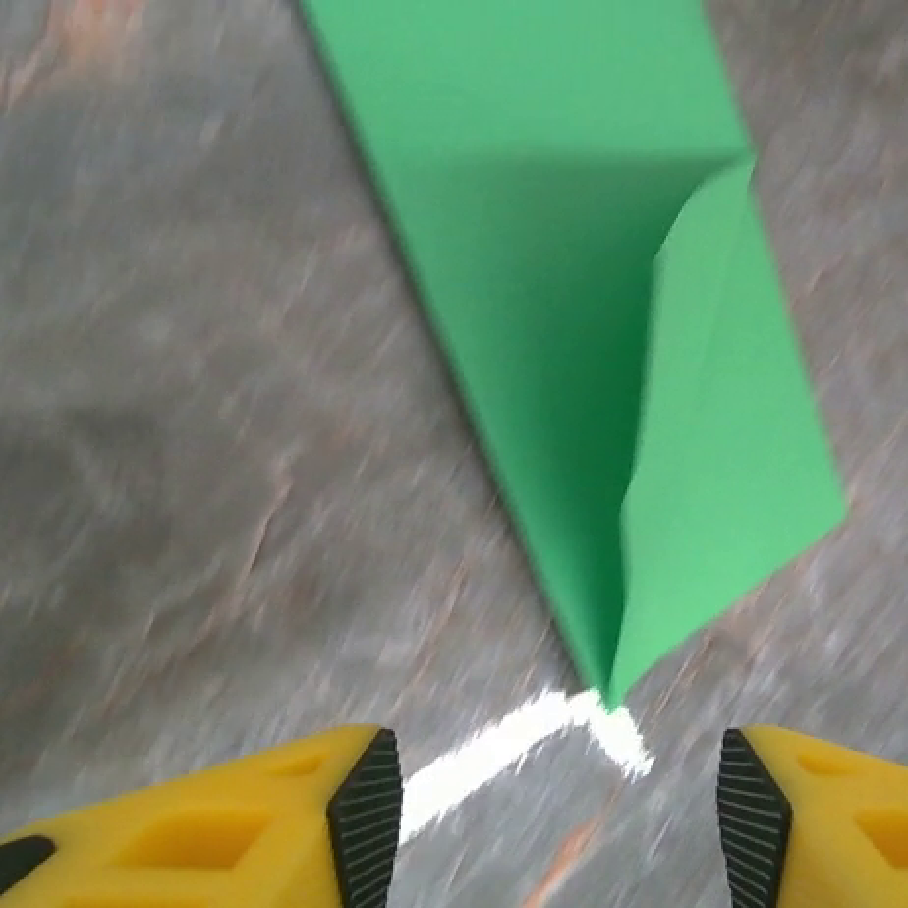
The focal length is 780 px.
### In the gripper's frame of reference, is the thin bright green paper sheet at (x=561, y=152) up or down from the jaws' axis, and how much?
up by 6.2 cm

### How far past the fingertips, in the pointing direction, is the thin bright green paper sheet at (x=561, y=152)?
10.3 cm

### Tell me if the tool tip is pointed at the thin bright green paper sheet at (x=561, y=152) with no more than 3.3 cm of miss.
no

